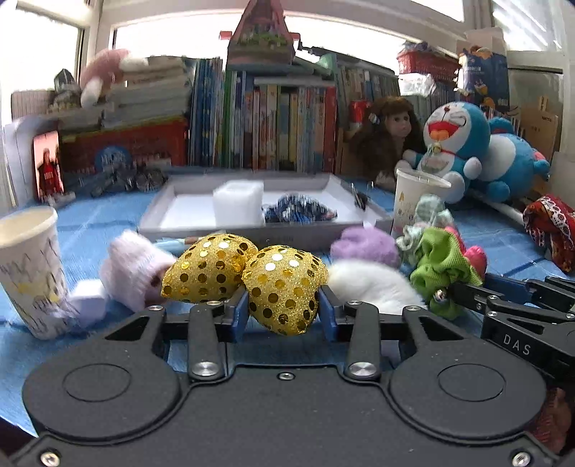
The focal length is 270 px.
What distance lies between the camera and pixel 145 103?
0.494 meters

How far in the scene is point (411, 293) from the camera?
176 mm

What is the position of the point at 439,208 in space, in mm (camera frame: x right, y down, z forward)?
(168, -21, 259)

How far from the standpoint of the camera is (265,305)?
0.442ft

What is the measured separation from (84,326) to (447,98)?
3.219 feet

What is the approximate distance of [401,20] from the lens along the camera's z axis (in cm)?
66.6

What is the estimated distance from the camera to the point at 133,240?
0.196 m

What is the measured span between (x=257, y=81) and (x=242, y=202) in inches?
16.70

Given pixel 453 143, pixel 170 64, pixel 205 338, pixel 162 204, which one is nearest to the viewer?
pixel 205 338

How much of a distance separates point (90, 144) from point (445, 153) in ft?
2.637

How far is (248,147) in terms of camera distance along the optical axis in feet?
2.115

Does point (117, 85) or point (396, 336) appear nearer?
point (396, 336)

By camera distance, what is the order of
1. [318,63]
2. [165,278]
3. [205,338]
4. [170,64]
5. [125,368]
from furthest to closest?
[318,63]
[170,64]
[165,278]
[205,338]
[125,368]

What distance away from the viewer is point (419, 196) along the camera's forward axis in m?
0.297

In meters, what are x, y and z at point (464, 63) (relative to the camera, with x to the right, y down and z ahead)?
(0.641, -0.590, 0.671)

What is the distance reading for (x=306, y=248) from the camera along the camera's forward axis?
0.299 metres

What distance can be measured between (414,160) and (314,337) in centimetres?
52.2

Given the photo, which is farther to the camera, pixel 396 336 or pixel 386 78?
pixel 386 78

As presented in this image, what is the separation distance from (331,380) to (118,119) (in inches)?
25.64

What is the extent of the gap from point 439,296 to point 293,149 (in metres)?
0.574

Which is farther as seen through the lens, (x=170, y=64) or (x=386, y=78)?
(x=386, y=78)

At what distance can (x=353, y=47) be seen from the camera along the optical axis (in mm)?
728

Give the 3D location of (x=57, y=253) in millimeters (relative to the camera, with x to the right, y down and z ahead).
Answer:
(-178, 21, 152)
